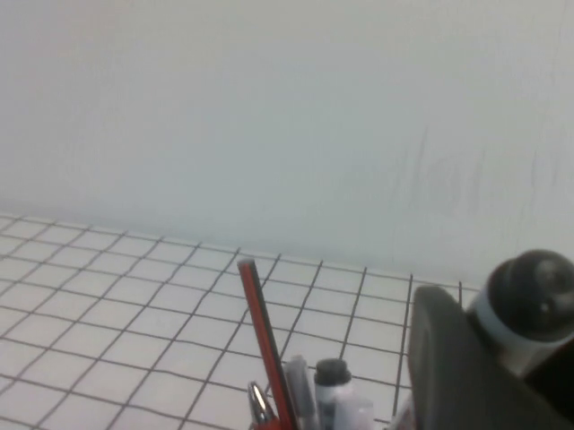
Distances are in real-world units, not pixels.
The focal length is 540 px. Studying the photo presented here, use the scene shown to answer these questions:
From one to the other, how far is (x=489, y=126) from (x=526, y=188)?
0.230 feet

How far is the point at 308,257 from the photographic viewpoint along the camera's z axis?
23.90 inches

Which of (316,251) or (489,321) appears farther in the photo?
(316,251)

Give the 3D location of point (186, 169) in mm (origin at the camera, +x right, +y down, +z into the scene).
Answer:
(-104, -57, 600)

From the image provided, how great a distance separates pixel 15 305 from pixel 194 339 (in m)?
0.187

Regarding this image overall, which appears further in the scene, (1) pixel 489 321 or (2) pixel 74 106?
(2) pixel 74 106

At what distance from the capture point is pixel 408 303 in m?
0.532

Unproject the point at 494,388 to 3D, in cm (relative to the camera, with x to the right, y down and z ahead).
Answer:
(2.7, 2.1, 6.9)

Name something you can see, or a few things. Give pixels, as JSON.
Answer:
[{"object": "red pen", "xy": [265, 339]}]

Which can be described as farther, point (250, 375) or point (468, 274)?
point (468, 274)

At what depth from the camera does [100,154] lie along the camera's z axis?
0.623 meters

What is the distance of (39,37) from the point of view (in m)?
0.578

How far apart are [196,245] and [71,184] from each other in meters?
0.169

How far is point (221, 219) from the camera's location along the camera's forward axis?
61.5 centimetres

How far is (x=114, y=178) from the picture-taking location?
0.633 m

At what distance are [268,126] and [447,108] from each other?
6.82 inches

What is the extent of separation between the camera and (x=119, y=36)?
1.811 feet

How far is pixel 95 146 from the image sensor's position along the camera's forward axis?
2.034 feet
